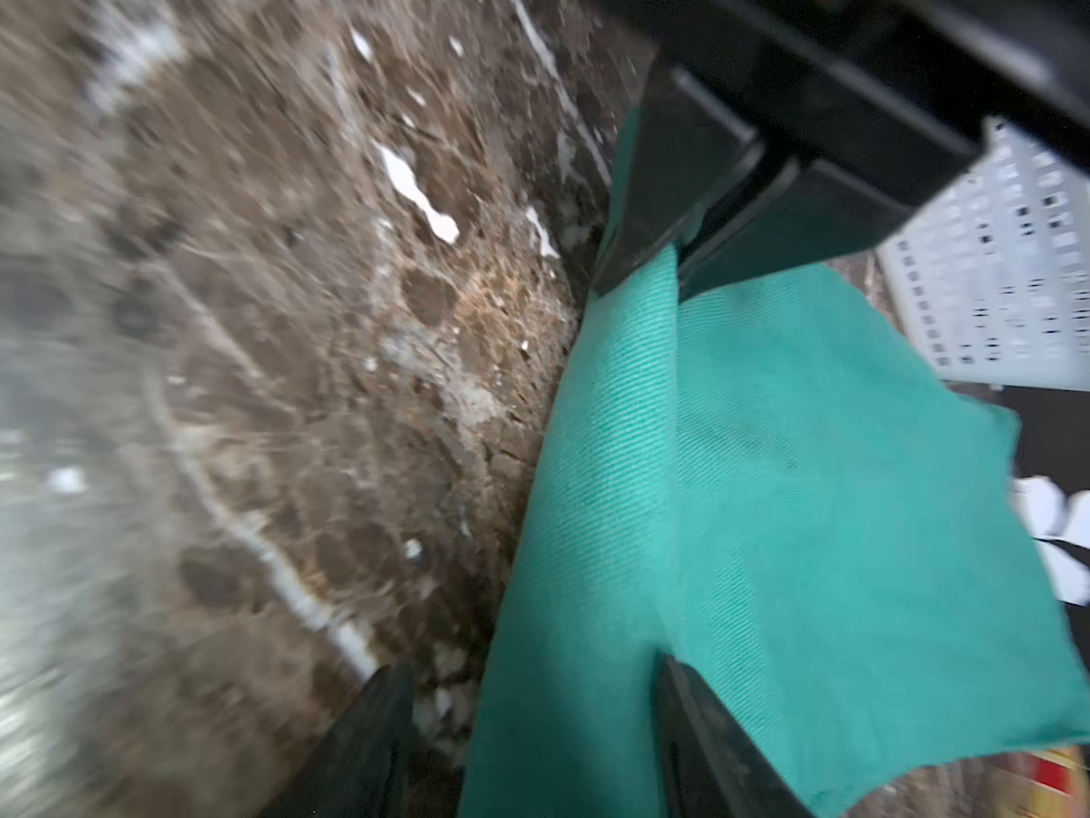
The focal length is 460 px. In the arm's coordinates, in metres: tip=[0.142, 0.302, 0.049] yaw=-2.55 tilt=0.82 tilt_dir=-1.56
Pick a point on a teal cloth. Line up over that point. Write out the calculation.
Teal cloth: pixel (774, 523)
Going straight down, the gripper lands at: (489, 652)
Gap right in the image ≈ 0.123 m
Gap up in the image ≈ 0.029 m
Image right, in the arm's axes = (cos(yaw), sin(yaw)) = (cos(-2.55), sin(-2.55)) = (-0.830, -0.558)
Image up, in the arm's axes = (-sin(yaw), cos(yaw)) = (0.558, -0.830)
Move = gap right × image right + gap up × image up = 0.123 × (-0.830, -0.558) + 0.029 × (0.558, -0.830) = (-0.086, -0.093) m
Target = tip + move = (0.142, 0.302) + (-0.086, -0.093) = (0.056, 0.209) m
Distance to move = √((-0.086)² + (-0.093)²) = 0.127 m
Lined up already (within 0.02 m)? 0.127 ≥ 0.02, so no
